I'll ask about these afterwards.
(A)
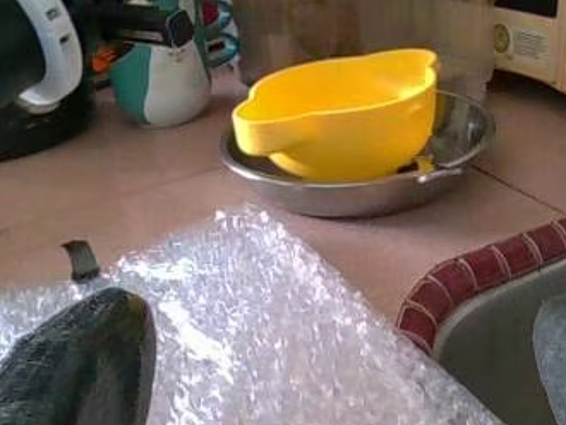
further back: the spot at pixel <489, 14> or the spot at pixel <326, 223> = spot at pixel <489, 14>
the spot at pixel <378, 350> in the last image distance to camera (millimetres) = 242
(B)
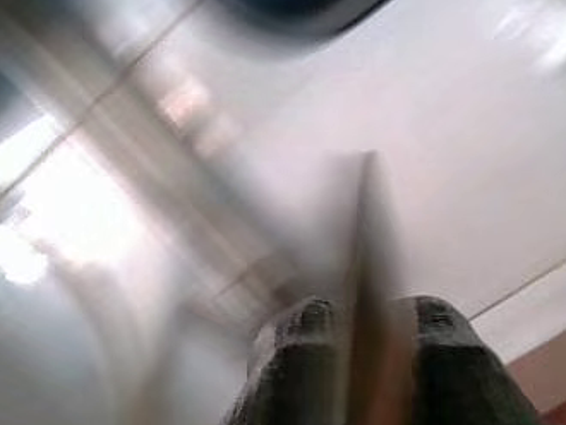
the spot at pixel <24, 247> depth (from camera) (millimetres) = 433
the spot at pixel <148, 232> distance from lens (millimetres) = 411
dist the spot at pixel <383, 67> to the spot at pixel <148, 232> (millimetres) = 165
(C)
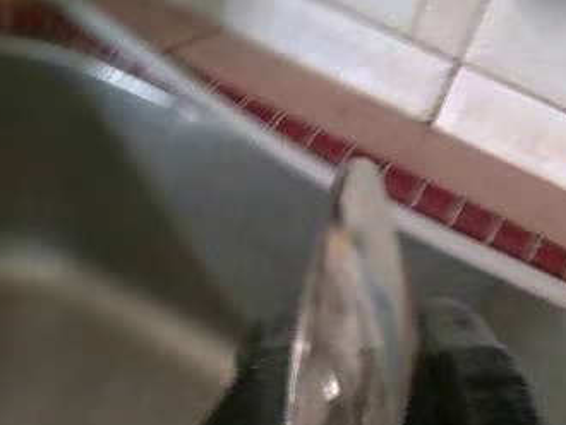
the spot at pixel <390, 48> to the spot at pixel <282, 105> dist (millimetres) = 68
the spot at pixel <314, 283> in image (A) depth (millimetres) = 293
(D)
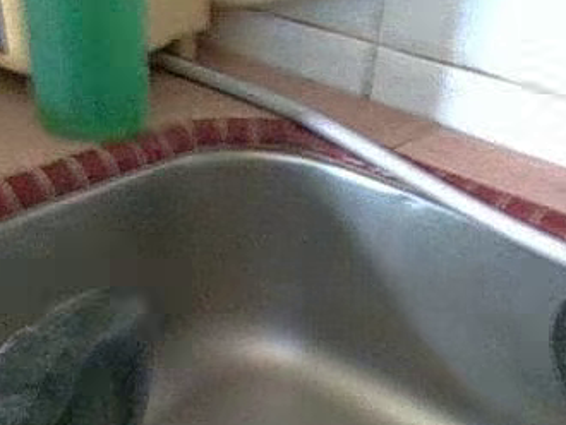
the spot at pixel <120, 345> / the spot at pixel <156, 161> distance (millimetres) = 292
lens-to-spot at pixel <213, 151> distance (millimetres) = 389
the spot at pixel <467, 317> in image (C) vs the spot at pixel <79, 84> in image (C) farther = spot at pixel <79, 84> in image (C)
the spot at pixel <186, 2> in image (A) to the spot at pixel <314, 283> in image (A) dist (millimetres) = 288
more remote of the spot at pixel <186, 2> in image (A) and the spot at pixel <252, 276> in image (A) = spot at pixel <186, 2> in image (A)
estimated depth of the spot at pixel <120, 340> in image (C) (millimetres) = 388
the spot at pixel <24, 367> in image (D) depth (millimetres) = 69
